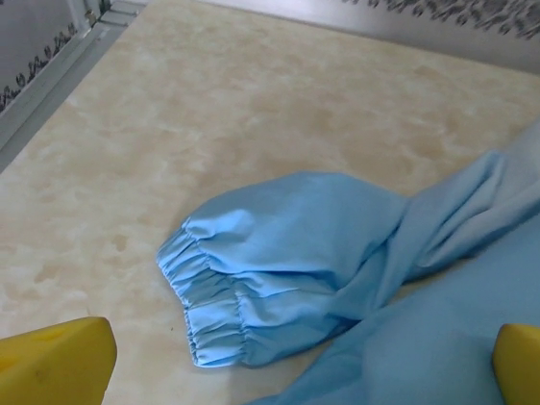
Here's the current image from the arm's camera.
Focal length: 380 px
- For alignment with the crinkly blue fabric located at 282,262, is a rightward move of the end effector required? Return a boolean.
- false
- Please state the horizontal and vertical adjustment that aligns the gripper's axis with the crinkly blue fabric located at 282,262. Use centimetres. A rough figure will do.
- The in-plane displacement from the gripper axis to the crinkly blue fabric located at 282,262 amounts to 1 cm to the left and 6 cm down.
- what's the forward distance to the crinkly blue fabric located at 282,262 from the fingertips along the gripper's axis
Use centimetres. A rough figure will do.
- The crinkly blue fabric located at 282,262 is 12 cm ahead.
